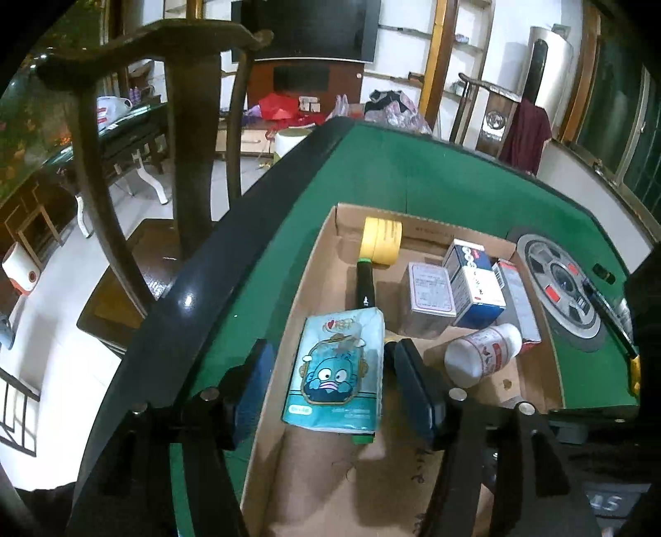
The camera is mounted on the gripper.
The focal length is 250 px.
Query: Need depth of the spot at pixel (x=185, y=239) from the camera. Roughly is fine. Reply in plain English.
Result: The spot at pixel (x=185, y=239) appears at a camera distance of 36 cm.
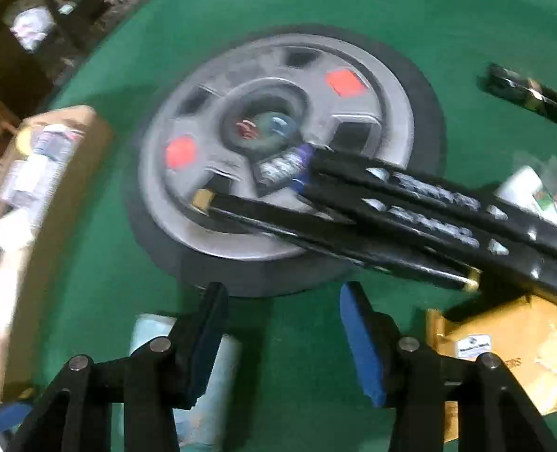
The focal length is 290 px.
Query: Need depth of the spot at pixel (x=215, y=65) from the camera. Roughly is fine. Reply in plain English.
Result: The spot at pixel (x=215, y=65) appears at a camera distance of 23 cm.
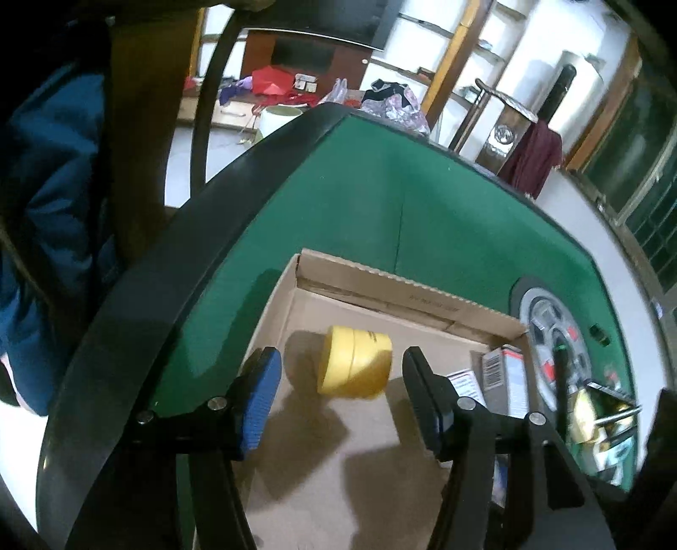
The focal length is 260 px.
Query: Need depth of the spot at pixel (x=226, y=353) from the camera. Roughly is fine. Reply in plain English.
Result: The spot at pixel (x=226, y=353) appears at a camera distance of 13 cm.
